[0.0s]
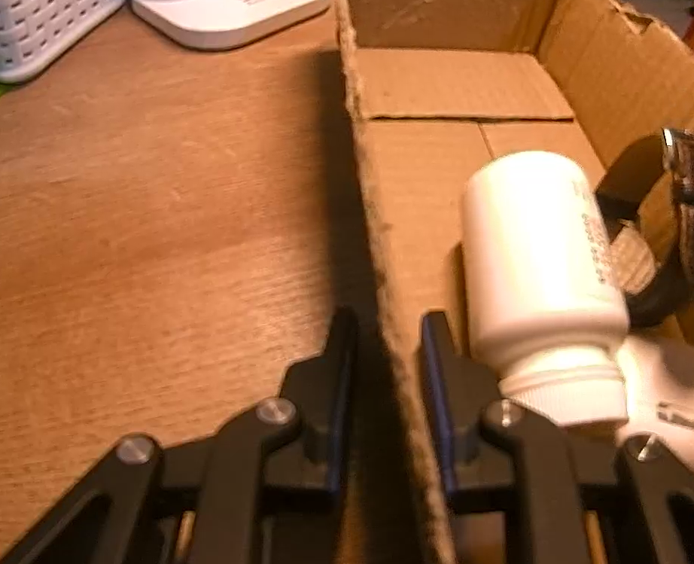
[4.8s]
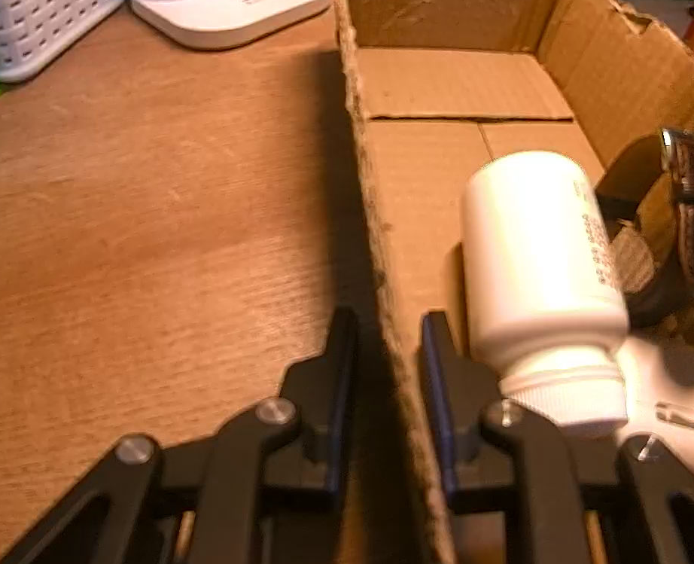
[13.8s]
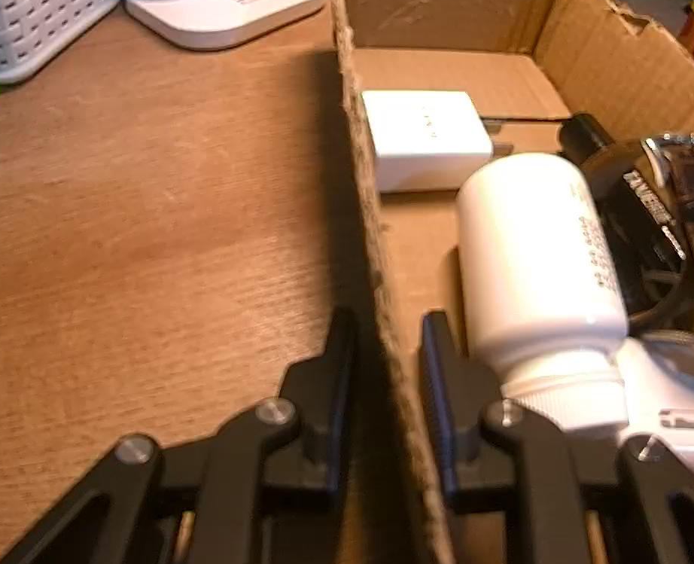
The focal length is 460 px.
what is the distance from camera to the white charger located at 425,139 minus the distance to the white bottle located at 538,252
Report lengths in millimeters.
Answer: ~41 mm
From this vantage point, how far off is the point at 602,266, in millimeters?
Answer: ~101 mm
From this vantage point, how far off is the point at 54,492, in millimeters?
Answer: ~98 mm
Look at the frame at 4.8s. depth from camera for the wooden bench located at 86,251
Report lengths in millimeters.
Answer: ~136 mm
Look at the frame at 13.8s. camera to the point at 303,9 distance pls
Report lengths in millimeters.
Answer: ~211 mm
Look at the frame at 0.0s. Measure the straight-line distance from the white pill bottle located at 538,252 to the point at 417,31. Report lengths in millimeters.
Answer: ~149 mm
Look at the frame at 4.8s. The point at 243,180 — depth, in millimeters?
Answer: ~158 mm
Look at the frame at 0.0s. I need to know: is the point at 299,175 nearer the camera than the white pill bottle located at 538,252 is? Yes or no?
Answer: no
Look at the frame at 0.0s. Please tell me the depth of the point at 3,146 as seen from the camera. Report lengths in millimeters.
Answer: ~152 mm
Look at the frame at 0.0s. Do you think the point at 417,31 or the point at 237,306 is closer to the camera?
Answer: the point at 237,306
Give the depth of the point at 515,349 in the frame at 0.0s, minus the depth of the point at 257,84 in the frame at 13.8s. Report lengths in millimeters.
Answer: -84 mm
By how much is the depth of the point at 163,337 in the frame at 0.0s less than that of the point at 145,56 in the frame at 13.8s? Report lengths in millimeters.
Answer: 61 mm
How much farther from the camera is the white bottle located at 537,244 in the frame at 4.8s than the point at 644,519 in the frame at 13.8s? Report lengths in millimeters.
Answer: 51 mm
